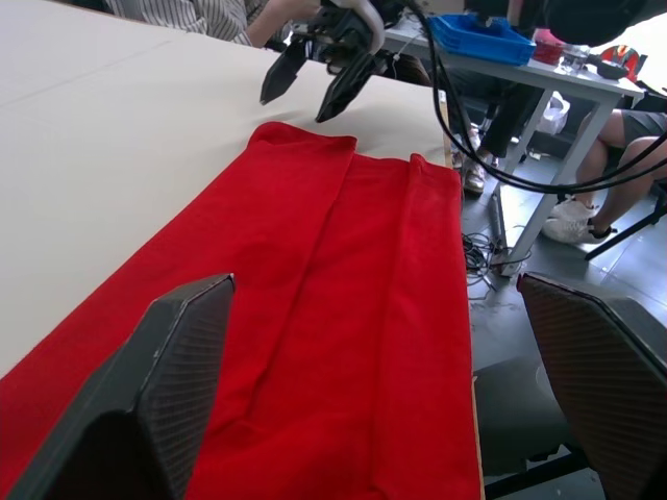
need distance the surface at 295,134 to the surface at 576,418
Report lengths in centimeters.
34.4
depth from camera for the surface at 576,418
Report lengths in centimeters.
7.7
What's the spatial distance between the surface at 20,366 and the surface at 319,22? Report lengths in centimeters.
34.3
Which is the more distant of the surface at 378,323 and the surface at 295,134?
surface at 295,134
